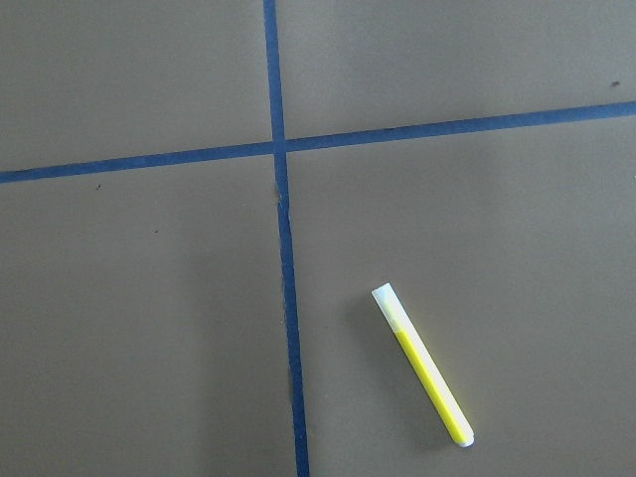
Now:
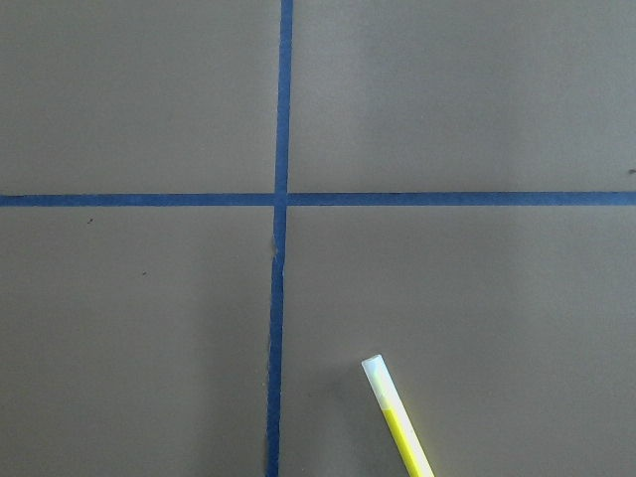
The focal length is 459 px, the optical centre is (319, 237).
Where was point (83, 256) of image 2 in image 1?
[96, 221]
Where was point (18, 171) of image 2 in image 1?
[22, 146]
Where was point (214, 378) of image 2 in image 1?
[234, 321]
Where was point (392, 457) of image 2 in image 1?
[408, 376]
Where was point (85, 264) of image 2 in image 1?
[99, 229]
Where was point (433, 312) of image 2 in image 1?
[435, 238]
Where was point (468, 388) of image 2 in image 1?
[474, 305]
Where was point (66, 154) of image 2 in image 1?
[66, 125]
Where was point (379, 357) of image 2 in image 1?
[387, 285]
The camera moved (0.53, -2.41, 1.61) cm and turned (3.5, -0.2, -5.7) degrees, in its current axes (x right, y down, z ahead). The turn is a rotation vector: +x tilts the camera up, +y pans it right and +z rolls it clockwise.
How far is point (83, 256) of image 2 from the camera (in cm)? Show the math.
Same point in image 1: (96, 221)
Lens distortion: small
With the camera's turn undone = (96, 221) rotated by (-3.5, 0.2, 5.7) degrees = (100, 227)
Parallax in y = 227 - 256 = -29 px
Pixels from centre = 227 - 237 = -10 px
Depth = (focal length * move down - pixels from centre * move ahead) / parallax = (459 * (-2.41) - (-10) * 1.61) / (-29) = (-1106.19 - (-16.1)) / (-29) = -1090.09 / (-29) = 37.6 cm
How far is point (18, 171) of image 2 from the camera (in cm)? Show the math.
Same point in image 1: (22, 146)
Lens distortion: small
With the camera's turn undone = (22, 146) rotated by (-3.5, 0.2, 5.7) degrees = (37, 147)
Parallax in y = 147 - 171 = -24 px
Pixels from centre = 147 - 237 = -90 px
Depth = (focal length * move down - pixels from centre * move ahead) / parallax = (459 * (-2.41) - (-90) * 1.61) / (-24) = (-1106.19 - (-144.9)) / (-24) = -961.29 / (-24) = 40.1 cm
